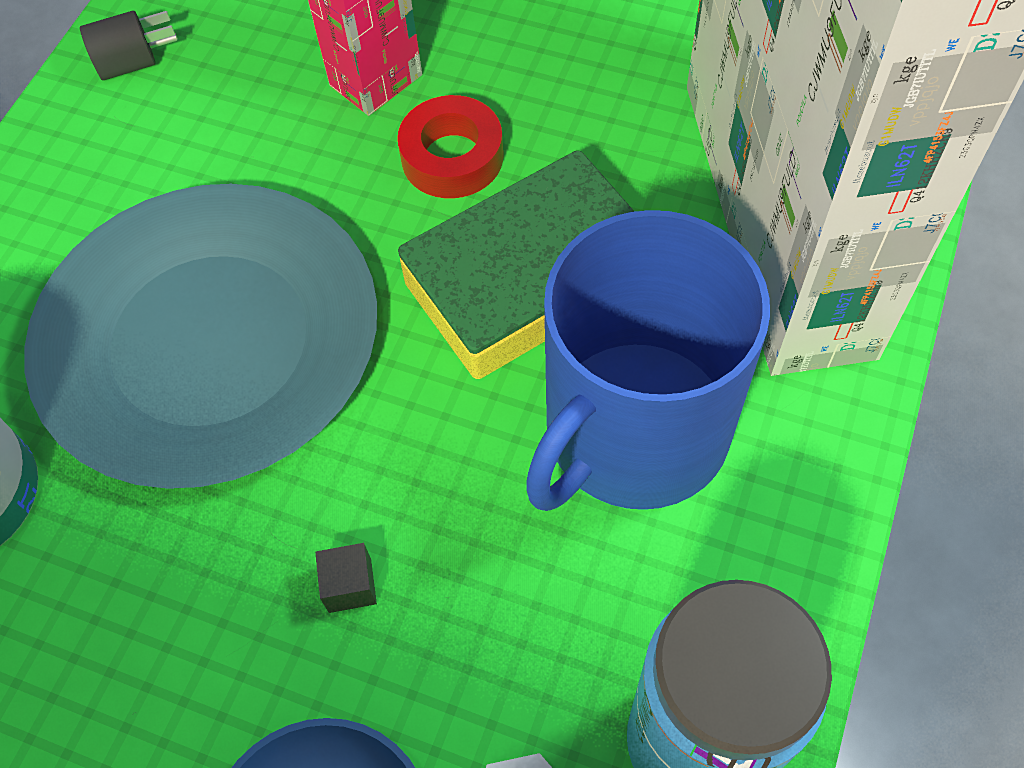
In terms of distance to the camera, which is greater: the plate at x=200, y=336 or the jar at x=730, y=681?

the plate

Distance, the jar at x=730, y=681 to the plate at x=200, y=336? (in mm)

344 mm

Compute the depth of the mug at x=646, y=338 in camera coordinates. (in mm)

570 mm

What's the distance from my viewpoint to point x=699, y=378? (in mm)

566 mm

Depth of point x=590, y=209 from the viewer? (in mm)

582 mm

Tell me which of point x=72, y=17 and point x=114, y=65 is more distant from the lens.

point x=72, y=17

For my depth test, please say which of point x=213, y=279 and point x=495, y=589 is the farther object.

point x=213, y=279

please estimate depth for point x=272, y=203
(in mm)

613 mm

